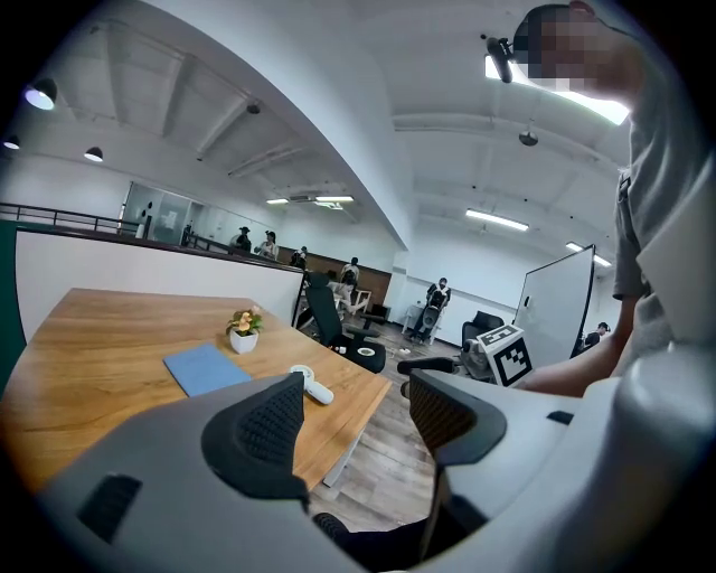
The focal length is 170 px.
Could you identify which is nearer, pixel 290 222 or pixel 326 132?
pixel 326 132

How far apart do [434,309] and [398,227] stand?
200.7cm

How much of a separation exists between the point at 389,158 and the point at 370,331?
252.8cm

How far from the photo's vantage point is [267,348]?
0.555 meters

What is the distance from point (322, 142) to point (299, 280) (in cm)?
126.3

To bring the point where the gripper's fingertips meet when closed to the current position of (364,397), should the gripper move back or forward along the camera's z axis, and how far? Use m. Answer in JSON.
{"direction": "forward", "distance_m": 0.346}

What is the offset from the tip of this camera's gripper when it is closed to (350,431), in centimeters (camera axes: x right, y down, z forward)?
(-2.3, 27.4, 20.8)

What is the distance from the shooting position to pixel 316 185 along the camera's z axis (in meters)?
4.563

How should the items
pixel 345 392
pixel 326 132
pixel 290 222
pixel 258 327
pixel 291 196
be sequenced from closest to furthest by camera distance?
pixel 345 392 < pixel 258 327 < pixel 326 132 < pixel 291 196 < pixel 290 222

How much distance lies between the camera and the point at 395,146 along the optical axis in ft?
7.183

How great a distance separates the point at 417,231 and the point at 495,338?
4733mm

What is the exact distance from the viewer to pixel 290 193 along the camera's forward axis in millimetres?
5293

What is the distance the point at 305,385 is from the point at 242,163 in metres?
6.455

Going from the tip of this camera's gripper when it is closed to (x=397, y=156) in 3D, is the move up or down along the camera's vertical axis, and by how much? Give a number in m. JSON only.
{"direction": "up", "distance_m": 2.245}

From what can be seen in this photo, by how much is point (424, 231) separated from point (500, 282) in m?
2.380

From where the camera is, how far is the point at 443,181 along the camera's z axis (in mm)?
2936

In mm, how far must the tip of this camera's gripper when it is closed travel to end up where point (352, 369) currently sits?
558

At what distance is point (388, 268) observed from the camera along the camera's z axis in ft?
15.668

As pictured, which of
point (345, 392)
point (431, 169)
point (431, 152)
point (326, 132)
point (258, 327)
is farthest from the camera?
point (431, 169)

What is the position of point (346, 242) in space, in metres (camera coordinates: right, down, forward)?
(-0.353, -1.468, 5.289)

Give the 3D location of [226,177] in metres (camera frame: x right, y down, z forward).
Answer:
(-4.548, -3.864, 4.386)

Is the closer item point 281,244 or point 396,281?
point 396,281

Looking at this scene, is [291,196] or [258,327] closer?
[258,327]

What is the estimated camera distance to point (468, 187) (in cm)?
276.5

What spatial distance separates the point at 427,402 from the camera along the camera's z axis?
71 millimetres

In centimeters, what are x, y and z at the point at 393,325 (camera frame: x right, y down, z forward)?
(101.8, 105.1, 467.0)

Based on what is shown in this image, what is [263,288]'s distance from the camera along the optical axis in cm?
111.3
